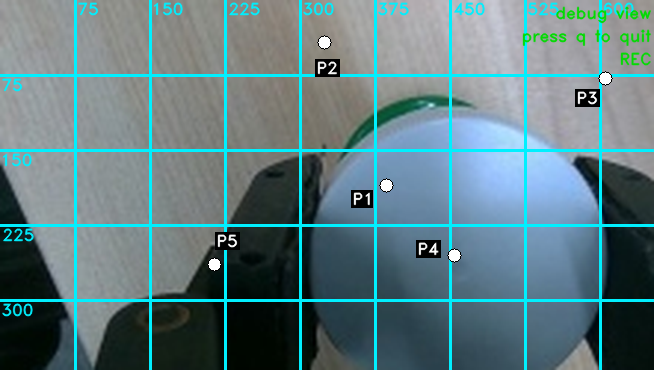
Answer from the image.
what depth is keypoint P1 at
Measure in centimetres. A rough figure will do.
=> 8
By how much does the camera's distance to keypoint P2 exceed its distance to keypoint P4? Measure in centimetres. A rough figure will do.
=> 6
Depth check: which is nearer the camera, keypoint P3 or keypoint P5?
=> keypoint P5
